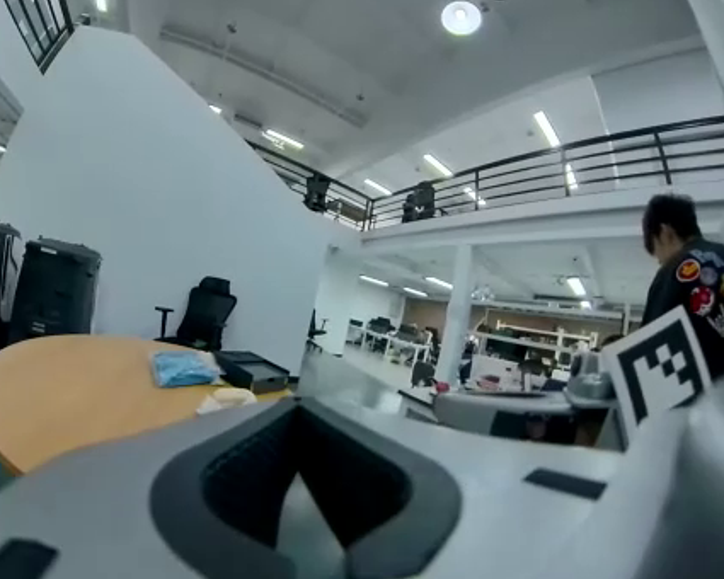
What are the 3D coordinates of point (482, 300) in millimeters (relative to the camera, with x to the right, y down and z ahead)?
(1682, 163, 3565)

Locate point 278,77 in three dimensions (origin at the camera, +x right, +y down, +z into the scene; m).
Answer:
(-1.584, -4.616, 4.323)

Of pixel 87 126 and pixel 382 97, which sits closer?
pixel 87 126

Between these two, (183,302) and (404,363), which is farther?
(404,363)

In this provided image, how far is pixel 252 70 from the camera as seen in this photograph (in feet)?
13.346

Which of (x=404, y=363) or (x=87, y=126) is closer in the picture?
(x=87, y=126)

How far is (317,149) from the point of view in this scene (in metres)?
6.831

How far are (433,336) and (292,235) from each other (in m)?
6.173

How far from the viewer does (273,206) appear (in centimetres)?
270.8

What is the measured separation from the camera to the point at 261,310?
271.9 centimetres

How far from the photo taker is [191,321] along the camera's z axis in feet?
6.817

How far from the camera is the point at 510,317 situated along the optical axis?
7.073 meters

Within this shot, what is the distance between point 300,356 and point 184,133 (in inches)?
114.64

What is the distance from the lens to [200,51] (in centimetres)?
339.4

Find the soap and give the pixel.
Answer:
[225,401]

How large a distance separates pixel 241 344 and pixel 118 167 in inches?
88.52

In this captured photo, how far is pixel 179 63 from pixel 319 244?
18.452 feet

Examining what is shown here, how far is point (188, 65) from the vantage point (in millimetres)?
3673
